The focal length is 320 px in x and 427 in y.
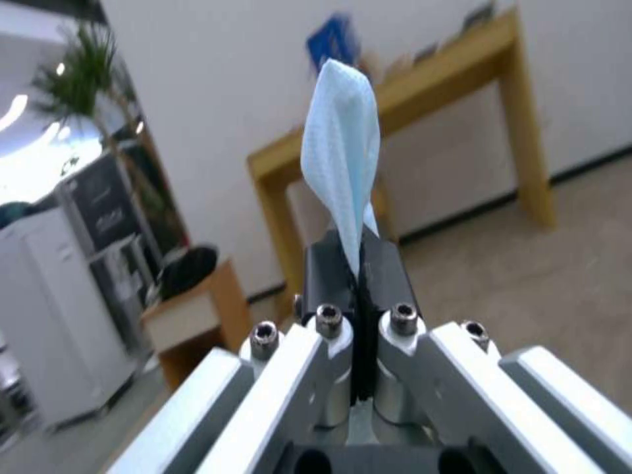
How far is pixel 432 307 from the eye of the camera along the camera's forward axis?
149.0 centimetres

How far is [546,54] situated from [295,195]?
1587 millimetres

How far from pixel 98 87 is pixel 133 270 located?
124.4 cm

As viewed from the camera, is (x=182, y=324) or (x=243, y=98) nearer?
(x=182, y=324)

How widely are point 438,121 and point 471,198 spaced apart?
41.6cm

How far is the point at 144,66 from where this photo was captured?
7.909ft

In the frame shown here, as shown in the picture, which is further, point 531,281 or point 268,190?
point 268,190

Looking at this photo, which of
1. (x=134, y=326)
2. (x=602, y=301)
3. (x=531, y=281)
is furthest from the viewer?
(x=134, y=326)

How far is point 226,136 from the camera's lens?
232.3 centimetres

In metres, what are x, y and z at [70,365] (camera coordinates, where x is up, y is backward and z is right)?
(-0.700, -2.280, -1.771)

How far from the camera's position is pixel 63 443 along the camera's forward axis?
7.381 feet

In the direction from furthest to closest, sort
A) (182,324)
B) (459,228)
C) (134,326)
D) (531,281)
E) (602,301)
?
(134,326) → (459,228) → (182,324) → (531,281) → (602,301)

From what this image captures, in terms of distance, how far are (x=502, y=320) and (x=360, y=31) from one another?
1463mm

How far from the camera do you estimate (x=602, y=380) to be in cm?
86.4

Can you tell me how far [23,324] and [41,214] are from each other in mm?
605

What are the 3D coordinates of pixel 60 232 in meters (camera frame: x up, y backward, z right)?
(0.018, -2.293, -1.855)

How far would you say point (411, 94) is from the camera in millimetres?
1589

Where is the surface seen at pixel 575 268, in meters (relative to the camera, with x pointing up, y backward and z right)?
(-0.102, -1.281, 1.040)

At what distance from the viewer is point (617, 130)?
1.743 meters

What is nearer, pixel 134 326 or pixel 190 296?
pixel 190 296

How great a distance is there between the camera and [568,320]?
1079mm

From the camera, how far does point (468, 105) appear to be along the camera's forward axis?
6.292 feet

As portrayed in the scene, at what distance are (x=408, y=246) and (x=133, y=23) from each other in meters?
2.354
